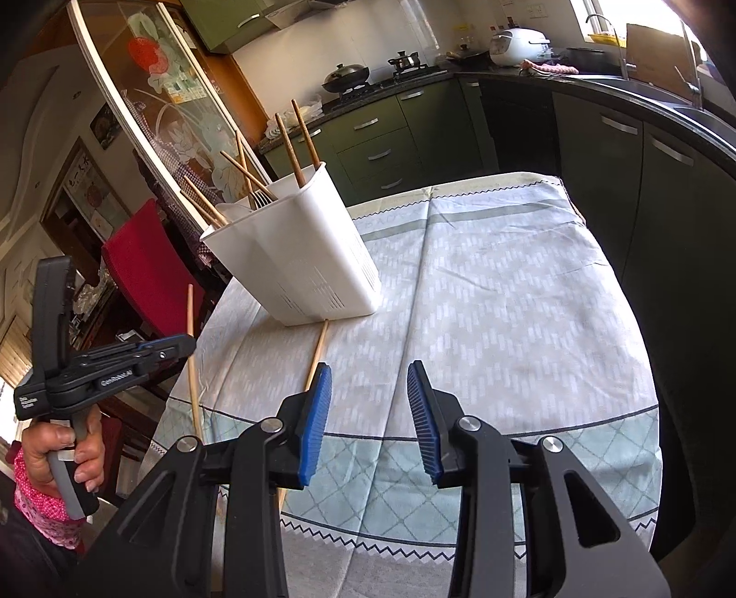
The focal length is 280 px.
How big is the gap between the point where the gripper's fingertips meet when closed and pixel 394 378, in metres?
0.122

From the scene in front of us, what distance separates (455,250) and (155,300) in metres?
1.111

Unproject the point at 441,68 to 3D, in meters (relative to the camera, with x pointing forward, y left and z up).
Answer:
(1.314, -0.489, 1.520)

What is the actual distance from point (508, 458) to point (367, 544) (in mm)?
169

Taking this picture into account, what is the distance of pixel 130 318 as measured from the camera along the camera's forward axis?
1.482 meters

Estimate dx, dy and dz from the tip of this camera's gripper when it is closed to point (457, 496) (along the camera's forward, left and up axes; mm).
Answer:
(29, -63, -98)

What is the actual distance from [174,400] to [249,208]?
1.045 feet

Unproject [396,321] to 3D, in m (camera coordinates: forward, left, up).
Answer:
(0.287, -0.031, -0.018)

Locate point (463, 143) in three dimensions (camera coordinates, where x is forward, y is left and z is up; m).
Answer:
(1.516, -0.622, 1.019)

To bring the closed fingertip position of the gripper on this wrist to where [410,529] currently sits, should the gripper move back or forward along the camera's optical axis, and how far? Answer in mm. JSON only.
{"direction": "forward", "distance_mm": 23}

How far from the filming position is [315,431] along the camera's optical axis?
0.278ft

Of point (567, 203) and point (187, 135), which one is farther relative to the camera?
point (187, 135)

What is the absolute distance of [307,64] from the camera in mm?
1467

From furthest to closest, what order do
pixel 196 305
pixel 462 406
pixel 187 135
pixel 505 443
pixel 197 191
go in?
pixel 196 305 > pixel 187 135 > pixel 197 191 > pixel 462 406 > pixel 505 443

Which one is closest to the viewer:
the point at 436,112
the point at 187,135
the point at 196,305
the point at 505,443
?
the point at 505,443

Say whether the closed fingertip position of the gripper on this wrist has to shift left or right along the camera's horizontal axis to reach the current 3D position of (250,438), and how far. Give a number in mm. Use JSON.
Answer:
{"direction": "left", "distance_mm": 35}

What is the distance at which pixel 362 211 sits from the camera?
0.472 m

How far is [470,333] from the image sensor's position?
0.242m

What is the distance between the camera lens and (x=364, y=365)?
267mm

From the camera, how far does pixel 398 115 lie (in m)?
1.383

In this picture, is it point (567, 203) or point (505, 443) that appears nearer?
point (505, 443)

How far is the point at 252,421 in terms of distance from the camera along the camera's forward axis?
0.275 metres

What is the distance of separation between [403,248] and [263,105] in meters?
2.101

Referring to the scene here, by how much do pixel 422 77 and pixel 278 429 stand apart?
180.0 centimetres

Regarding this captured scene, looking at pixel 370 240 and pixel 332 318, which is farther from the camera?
pixel 370 240

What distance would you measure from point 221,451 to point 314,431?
0.030 metres

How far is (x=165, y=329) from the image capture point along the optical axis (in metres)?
0.937
